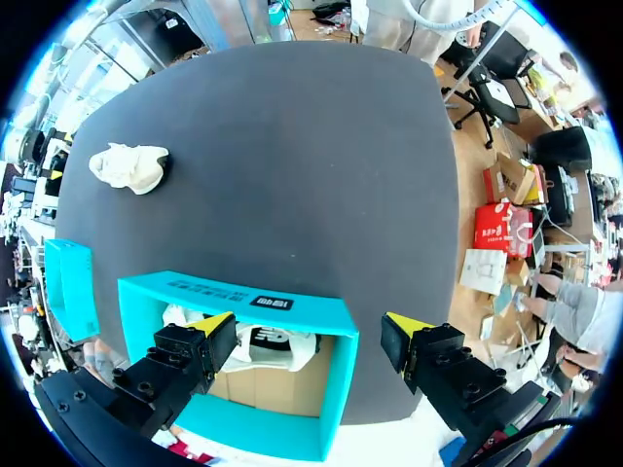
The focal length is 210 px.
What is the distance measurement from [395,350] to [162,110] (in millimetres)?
684

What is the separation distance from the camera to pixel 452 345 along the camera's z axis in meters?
0.06

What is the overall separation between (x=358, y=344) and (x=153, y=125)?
0.73 meters

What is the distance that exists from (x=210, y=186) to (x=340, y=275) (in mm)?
298

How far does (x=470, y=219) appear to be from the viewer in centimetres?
107.2

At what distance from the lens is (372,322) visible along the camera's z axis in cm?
34.2

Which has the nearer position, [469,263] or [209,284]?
[209,284]

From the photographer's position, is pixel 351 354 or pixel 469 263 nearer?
pixel 351 354

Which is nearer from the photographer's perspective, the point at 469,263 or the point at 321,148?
the point at 321,148

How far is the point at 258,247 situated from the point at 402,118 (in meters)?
0.40

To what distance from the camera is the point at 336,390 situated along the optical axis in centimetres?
24.1

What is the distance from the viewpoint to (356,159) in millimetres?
354

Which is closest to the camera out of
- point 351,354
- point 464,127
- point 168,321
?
point 351,354

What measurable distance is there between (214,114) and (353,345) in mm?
509

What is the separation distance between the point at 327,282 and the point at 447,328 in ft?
0.92

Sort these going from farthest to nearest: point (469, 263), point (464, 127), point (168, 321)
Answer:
1. point (464, 127)
2. point (469, 263)
3. point (168, 321)

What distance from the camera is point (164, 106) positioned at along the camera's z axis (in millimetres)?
380

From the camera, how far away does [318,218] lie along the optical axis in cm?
35.2

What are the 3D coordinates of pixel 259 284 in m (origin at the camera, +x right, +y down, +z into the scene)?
(-0.090, 0.082, 0.352)

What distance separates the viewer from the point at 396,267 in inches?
13.55

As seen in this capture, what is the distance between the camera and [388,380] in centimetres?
33.4

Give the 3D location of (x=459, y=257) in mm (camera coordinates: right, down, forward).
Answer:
(964, 123, 1067)

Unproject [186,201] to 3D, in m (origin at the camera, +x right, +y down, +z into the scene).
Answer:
(-0.253, -0.075, 0.364)
